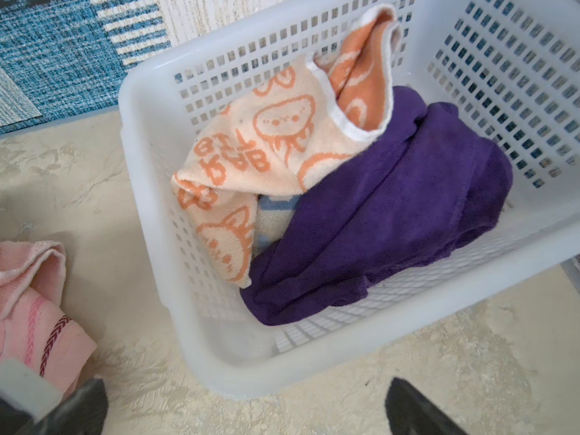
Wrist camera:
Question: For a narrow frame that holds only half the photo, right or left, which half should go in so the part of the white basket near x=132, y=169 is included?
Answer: Left

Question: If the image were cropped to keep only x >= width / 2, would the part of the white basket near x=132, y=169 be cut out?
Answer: Yes

